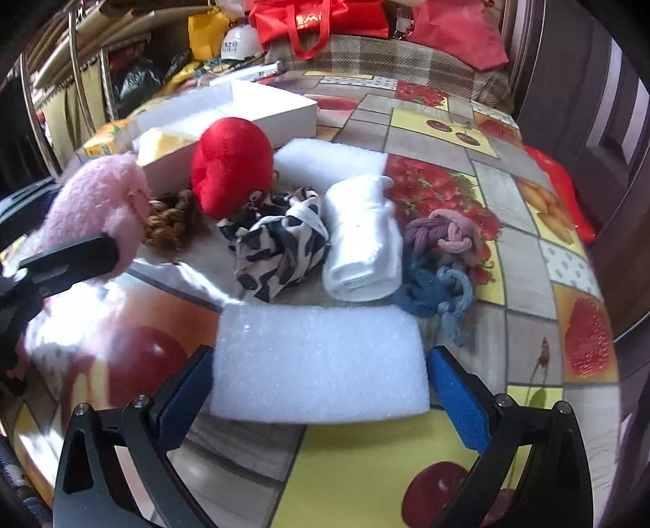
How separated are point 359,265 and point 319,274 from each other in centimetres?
3.7

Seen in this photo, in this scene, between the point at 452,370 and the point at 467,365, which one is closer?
the point at 452,370

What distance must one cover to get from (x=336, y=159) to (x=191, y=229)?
0.394 ft

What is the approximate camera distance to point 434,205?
18.2 centimetres

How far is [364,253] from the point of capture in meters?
0.11

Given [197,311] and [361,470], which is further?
[197,311]

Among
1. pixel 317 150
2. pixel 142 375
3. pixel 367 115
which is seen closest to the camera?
pixel 142 375

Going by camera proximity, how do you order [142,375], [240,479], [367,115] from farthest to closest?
1. [367,115]
2. [142,375]
3. [240,479]

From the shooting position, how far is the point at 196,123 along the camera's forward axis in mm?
281

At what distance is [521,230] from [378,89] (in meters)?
0.39

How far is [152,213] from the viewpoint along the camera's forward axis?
0.473 feet

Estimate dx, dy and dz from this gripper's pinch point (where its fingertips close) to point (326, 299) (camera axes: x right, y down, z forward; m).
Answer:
(0.001, -0.024, 0.003)

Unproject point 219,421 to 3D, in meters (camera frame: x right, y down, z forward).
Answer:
(-0.047, 0.067, 0.094)

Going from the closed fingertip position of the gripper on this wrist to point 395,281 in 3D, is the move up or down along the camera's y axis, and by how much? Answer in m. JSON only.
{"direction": "up", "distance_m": 0.034}

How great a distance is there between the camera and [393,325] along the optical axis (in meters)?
0.10

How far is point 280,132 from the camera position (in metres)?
0.22

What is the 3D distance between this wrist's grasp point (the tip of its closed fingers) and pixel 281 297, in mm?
34

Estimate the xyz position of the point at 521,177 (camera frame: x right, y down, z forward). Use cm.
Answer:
(25.3, -12.5, 22.6)

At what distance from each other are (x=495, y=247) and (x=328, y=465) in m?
0.18

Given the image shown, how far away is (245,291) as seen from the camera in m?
0.13

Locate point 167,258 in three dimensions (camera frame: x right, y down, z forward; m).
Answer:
(-0.105, -0.011, 0.145)

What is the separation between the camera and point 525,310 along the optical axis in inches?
4.97

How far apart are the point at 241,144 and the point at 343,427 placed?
0.15 metres

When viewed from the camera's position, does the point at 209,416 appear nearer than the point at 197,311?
Yes

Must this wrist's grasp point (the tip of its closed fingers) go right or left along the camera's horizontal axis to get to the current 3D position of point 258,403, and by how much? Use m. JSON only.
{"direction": "left", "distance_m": 0.026}

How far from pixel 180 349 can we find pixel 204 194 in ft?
0.29

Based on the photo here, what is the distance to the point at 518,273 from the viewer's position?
0.14m
